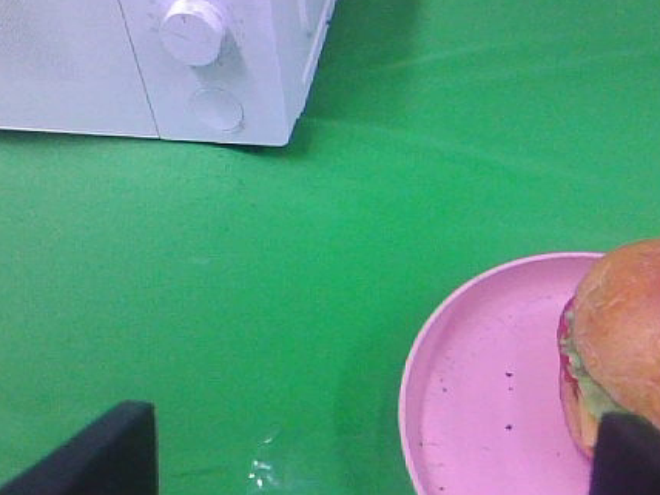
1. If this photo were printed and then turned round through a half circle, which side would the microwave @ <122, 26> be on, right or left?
Right
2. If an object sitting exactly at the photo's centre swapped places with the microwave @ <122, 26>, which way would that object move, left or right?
Left
